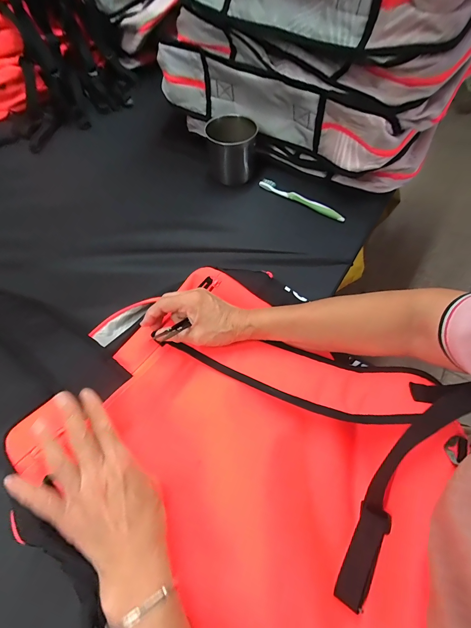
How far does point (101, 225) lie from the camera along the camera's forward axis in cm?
59.0

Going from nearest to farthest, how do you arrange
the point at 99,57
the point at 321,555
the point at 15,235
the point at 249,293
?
the point at 321,555 → the point at 249,293 → the point at 15,235 → the point at 99,57

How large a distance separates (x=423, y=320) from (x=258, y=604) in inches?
12.98

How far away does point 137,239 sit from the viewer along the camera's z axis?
0.558 meters

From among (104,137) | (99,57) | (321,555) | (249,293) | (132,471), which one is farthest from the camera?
(99,57)

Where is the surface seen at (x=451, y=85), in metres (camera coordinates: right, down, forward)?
(0.336, -0.355, 0.461)

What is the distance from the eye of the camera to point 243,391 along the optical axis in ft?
1.236

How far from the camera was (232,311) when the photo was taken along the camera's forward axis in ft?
1.288

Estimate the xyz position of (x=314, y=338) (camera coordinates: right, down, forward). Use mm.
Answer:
(100, 30, 376)

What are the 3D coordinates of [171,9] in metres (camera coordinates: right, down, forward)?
(-0.143, -0.679, 0.663)

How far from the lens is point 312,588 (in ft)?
0.981

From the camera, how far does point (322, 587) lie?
0.301m

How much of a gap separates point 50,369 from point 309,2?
66.1cm

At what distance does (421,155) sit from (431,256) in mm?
1014

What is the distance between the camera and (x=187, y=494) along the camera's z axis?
0.327m

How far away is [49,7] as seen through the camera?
675mm

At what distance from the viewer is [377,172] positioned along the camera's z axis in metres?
0.560

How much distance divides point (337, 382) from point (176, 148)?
643 mm

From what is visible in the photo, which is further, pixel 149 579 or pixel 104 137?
pixel 104 137

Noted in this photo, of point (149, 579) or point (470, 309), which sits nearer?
point (149, 579)

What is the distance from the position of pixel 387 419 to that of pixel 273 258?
0.295 meters

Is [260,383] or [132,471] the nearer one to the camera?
[132,471]

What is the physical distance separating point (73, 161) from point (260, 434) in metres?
0.722
